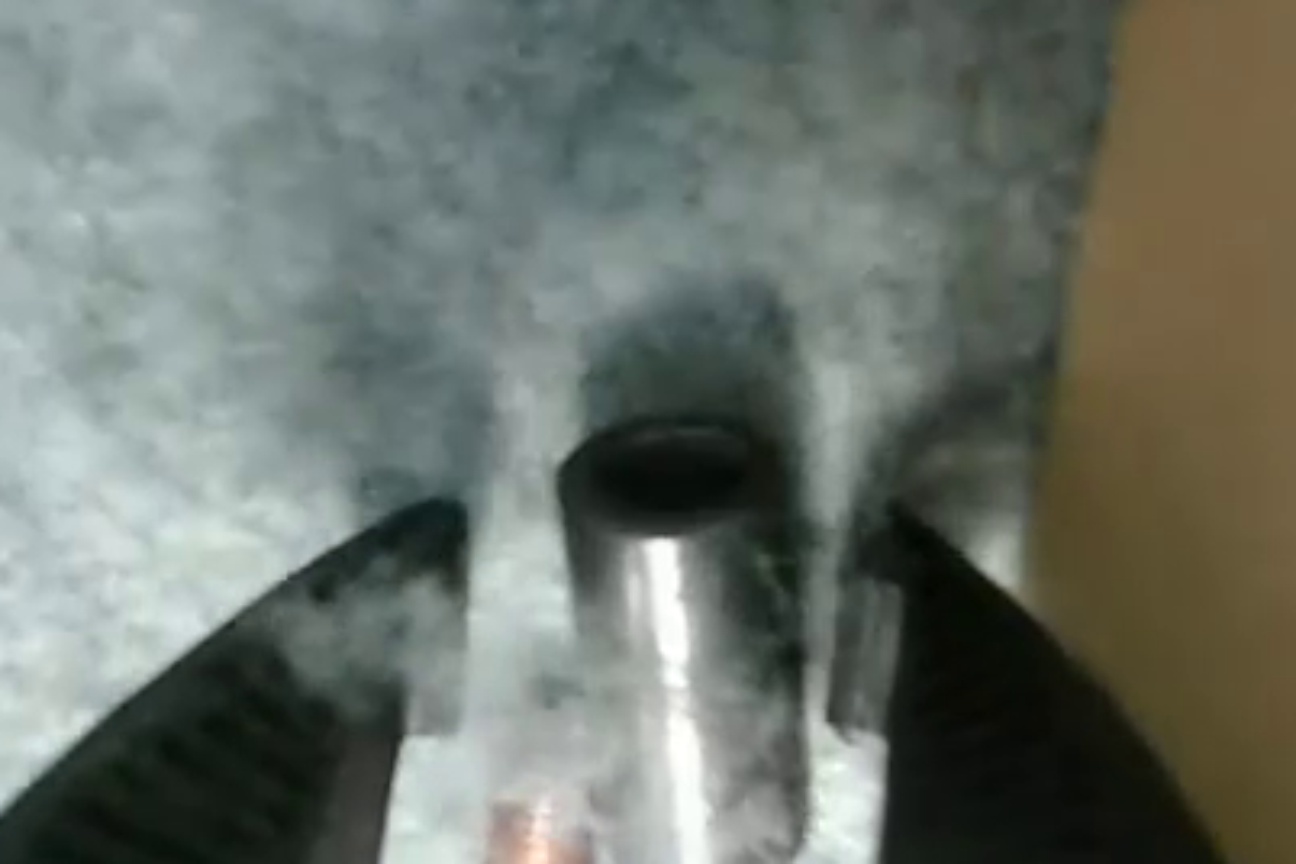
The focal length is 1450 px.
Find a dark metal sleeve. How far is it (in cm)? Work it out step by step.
Pixel: (678, 510)
Endpoints: (589, 666), (797, 640)
Span in pixels = √((797 - 589)² + (666 - 640)²) = 210 px
Real span ≈ 1.6 cm
Depth = focal length · real span / span in pixels = 1450 · 1.6 / 210 = 11.0 cm
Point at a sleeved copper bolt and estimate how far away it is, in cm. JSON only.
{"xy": [540, 859], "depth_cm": 12.2}
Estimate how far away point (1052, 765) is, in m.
0.089
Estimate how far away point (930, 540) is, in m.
0.111
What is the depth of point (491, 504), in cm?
10.9
